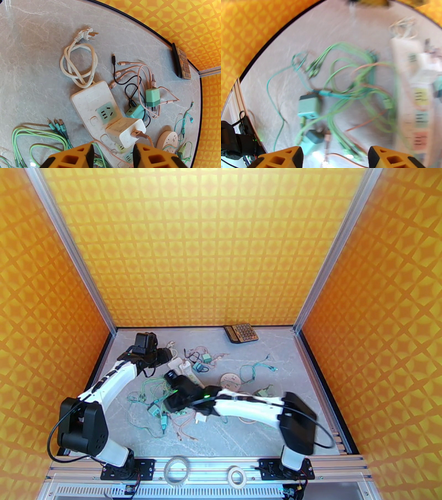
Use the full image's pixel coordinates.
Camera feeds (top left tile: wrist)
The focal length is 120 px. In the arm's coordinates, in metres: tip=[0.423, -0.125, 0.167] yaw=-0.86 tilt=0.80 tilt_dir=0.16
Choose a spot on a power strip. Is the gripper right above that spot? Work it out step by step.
Power strip: pixel (91, 99)
Spot straight below the gripper: (76, 123)
Error right in the picture ~ 0.022 m
Error up in the picture ~ 0.050 m
Picture right, in the arm's axes = (cos(yaw), sin(yaw)) = (cos(-0.86), sin(-0.86)) = (0.652, -0.758)
Picture up, in the arm's axes = (-sin(yaw), cos(yaw)) = (0.758, 0.652)
Move = error right * picture right + error up * picture up = 0.022 * (0.652, -0.758) + 0.050 * (0.758, 0.652) = (0.052, 0.016) m
New position = tip + move = (0.423, -0.125) + (0.052, 0.016) = (0.475, -0.109) m
Length of the move = sqrt(0.052**2 + 0.016**2) = 0.054 m
Lined up (within 0.02 m)? 0.054 >= 0.02, so no
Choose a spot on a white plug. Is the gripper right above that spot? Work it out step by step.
White plug: pixel (125, 131)
Spot straight below the gripper: (76, 123)
Error right in the picture ~ 0.061 m
Error up in the picture ~ -0.004 m
Picture right, in the arm's axes = (cos(yaw), sin(yaw)) = (cos(-0.86), sin(-0.86)) = (0.652, -0.758)
Picture up, in the arm's axes = (-sin(yaw), cos(yaw)) = (0.758, 0.652)
Move = error right * picture right + error up * picture up = 0.061 * (0.652, -0.758) + (-0.004) * (0.758, 0.652) = (0.037, -0.049) m
New position = tip + move = (0.423, -0.125) + (0.037, -0.049) = (0.460, -0.174) m
Length of the move = sqrt(0.037**2 + (-0.049)**2) = 0.061 m
Lined up (within 0.02 m)? 0.061 >= 0.02, so no
